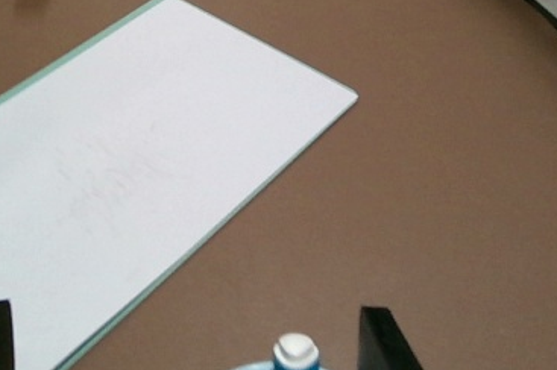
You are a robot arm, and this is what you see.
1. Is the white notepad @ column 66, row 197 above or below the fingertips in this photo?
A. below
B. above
B. above
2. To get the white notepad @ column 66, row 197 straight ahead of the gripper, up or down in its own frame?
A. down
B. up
A. down
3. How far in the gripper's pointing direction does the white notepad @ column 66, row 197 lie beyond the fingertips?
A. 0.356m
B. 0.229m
B. 0.229m
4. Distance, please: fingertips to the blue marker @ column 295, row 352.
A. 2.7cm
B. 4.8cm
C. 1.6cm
B. 4.8cm
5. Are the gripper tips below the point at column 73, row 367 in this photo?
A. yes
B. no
B. no
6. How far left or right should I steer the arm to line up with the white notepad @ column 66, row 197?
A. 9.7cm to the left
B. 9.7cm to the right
A. 9.7cm to the left
